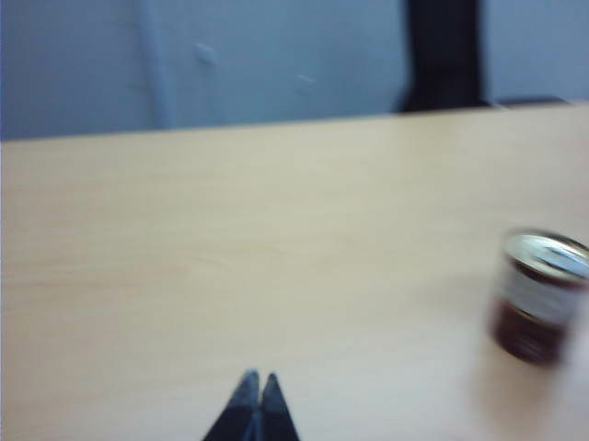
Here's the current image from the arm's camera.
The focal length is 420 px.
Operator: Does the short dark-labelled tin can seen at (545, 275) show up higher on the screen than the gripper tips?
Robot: Yes.
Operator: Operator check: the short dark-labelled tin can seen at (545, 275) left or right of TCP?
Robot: Right.
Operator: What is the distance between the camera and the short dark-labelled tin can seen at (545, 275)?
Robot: Approximately 26.0 cm.
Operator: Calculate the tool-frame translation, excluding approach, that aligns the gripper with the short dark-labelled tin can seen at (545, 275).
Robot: Right by 15.8 cm / down by 7.6 cm.
